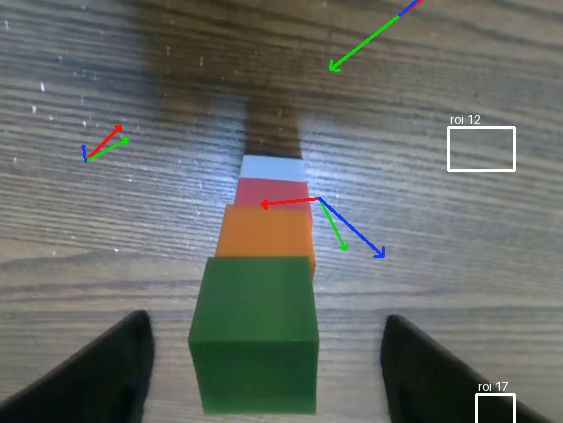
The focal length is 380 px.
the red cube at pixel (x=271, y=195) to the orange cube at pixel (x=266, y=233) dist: 1 in.
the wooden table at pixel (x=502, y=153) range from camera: 7 in.
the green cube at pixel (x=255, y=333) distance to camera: 3 in.
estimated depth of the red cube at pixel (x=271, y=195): 5 in.
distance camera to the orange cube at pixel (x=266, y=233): 4 in.
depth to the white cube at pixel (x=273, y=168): 6 in.
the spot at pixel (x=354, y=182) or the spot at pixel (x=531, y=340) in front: The spot at pixel (x=354, y=182).
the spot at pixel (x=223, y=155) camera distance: 7 in.
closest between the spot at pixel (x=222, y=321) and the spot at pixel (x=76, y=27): The spot at pixel (x=222, y=321).
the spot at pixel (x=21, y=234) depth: 7 in.
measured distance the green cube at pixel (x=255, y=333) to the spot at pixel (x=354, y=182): 4 in.
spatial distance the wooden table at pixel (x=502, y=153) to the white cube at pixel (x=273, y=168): 4 in.
